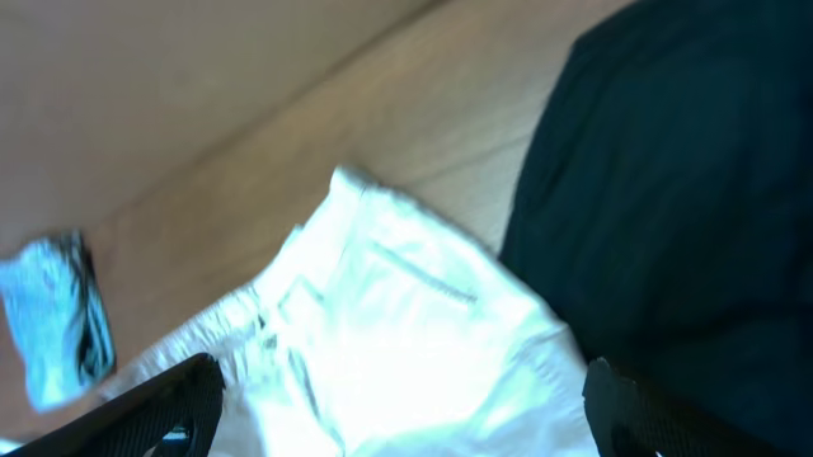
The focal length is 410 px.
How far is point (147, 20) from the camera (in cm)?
32.8
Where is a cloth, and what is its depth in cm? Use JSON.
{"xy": [55, 312], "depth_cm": 70.1}
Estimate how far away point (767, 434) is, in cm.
27.7
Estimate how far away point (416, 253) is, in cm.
42.9
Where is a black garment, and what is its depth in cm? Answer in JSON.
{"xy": [658, 239], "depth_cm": 31.1}
